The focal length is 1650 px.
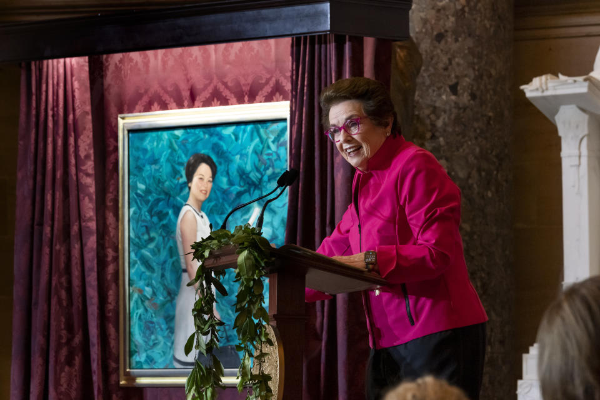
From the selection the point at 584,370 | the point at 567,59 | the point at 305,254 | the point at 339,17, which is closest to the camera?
the point at 584,370

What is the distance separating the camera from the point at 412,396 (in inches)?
81.5

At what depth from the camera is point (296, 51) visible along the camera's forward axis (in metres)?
9.05

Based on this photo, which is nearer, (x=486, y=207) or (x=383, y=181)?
(x=383, y=181)

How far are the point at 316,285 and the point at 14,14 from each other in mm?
6263

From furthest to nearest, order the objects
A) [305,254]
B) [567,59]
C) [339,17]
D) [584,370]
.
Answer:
[567,59] > [339,17] > [305,254] > [584,370]

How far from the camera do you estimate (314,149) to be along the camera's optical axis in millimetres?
8875

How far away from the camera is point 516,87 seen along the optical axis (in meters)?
11.2

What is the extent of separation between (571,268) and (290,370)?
4.28 meters

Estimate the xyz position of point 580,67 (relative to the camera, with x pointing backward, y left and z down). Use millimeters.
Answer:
(-10953, -1859, -876)

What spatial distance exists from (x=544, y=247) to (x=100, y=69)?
3.16 m

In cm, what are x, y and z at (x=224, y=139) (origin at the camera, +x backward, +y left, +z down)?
(-962, 44, -35)

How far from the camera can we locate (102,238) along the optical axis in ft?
32.3

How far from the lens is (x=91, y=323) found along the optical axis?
9.55 metres

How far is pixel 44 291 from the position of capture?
31.3 ft

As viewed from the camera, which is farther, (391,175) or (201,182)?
(201,182)

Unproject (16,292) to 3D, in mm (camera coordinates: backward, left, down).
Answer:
(-9711, 1666, 546)

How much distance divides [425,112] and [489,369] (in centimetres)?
157

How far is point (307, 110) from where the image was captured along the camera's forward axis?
29.1 feet

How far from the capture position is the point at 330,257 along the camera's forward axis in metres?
4.68

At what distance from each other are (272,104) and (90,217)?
1.28m

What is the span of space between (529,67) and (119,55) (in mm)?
2862

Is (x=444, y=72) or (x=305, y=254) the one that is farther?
(x=444, y=72)
